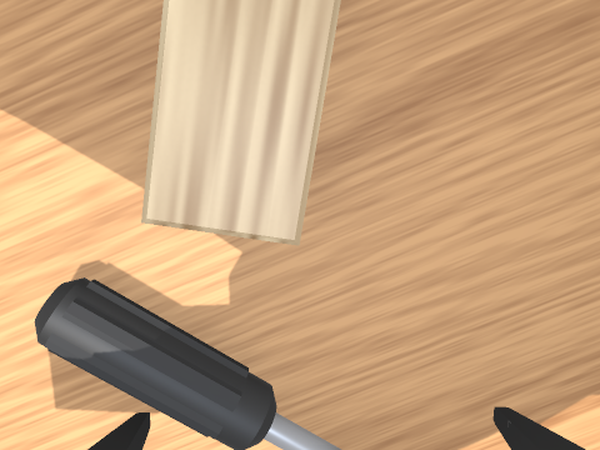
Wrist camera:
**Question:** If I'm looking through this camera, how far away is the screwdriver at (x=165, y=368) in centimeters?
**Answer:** 9.2

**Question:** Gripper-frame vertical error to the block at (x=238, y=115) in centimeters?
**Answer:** 7.0 up

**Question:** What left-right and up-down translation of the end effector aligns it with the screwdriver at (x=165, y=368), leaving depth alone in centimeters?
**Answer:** 3.4 left, then 1.9 up

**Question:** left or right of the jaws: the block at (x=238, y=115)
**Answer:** left

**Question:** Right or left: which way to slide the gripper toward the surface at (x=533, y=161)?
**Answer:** right

